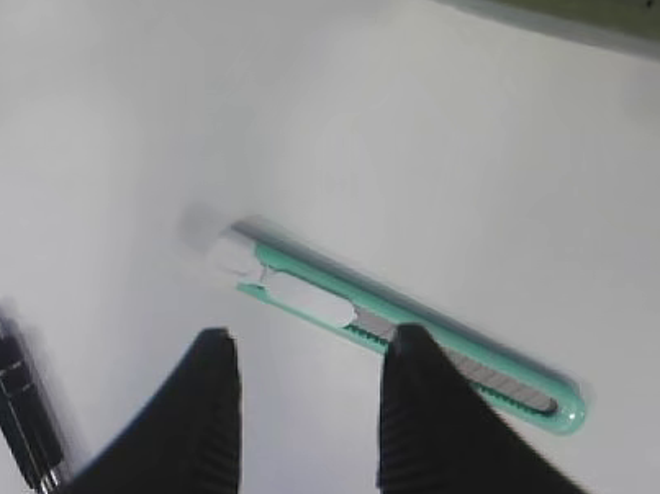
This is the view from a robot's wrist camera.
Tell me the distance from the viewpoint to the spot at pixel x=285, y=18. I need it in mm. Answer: Looks like 234 mm.
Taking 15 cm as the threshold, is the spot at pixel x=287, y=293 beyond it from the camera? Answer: yes
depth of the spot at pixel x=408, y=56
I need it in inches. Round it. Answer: Its depth is about 9 in.
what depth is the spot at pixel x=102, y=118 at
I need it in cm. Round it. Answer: 24 cm, roughly.
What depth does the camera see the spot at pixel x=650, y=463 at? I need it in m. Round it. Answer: Looks like 0.27 m.
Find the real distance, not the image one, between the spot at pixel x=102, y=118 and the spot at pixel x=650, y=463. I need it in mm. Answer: Best guess: 203 mm.
